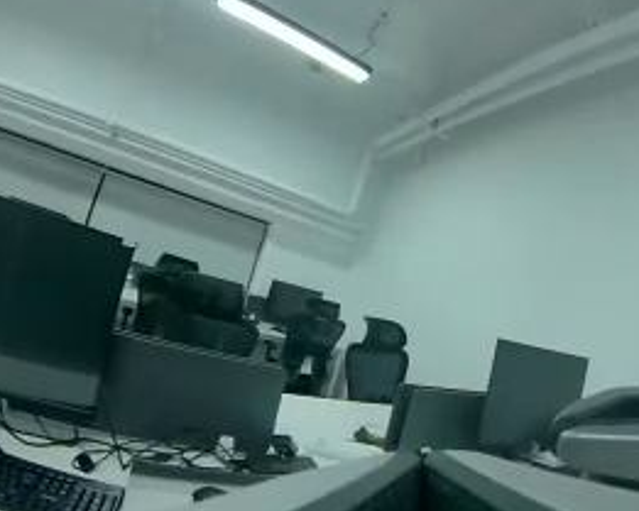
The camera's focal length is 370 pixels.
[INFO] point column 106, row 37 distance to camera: 322cm
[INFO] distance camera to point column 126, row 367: 83cm
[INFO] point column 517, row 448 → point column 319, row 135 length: 344cm
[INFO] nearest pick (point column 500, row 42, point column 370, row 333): point column 370, row 333
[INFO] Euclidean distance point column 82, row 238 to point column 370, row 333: 157cm
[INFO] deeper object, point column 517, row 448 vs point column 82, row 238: point column 517, row 448
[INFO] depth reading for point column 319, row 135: 383cm
